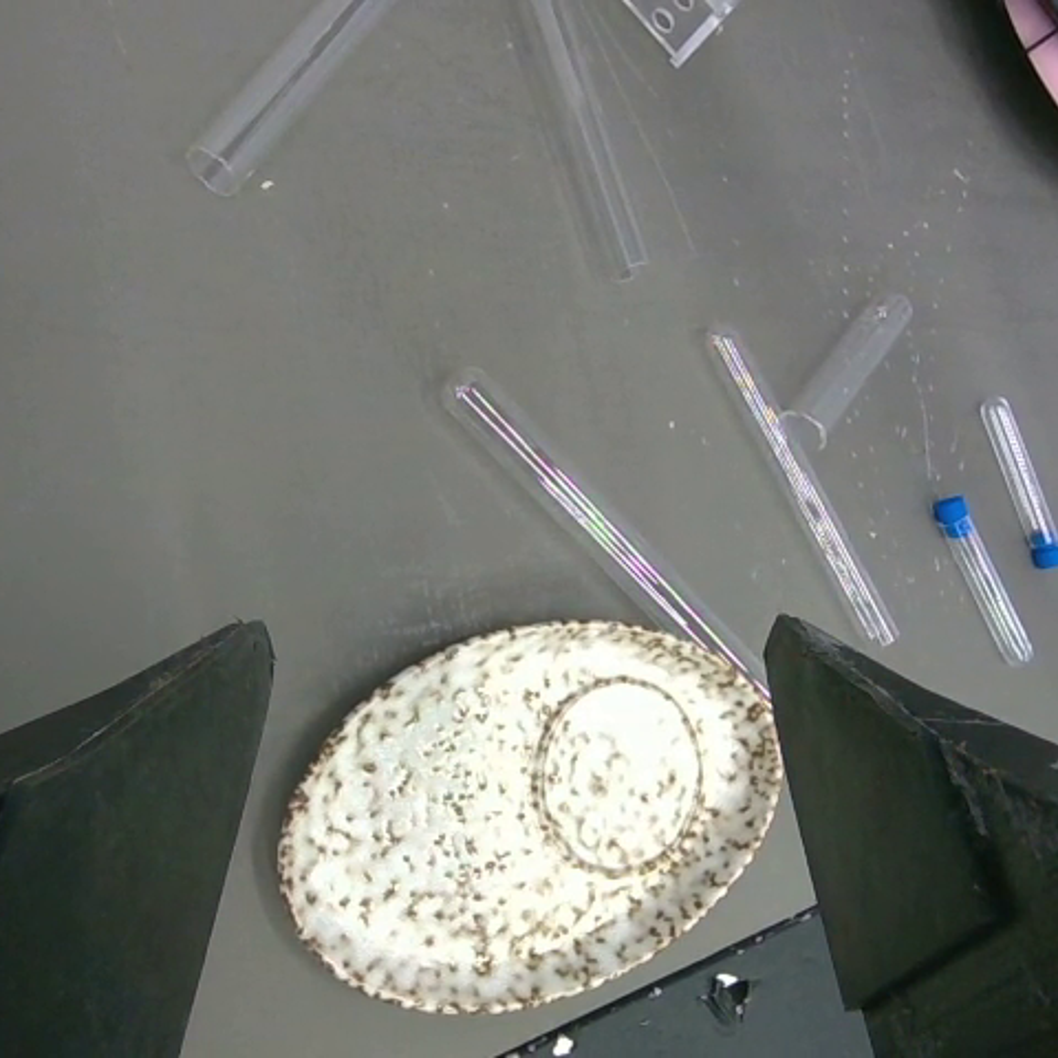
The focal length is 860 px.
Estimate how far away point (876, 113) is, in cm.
43.1
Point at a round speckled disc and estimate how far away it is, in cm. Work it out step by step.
Location: (554, 792)
Opposite edges: (482, 637), (578, 990)
Span in the image = √((578 - 482)² + (990 - 637)²) = 366 px
True span ≈ 11.3 cm
Depth = focal length × true span / span in the image = 860 × 11.3 / 366 = 26.6 cm
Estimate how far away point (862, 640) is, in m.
0.362
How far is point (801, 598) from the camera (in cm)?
35.0
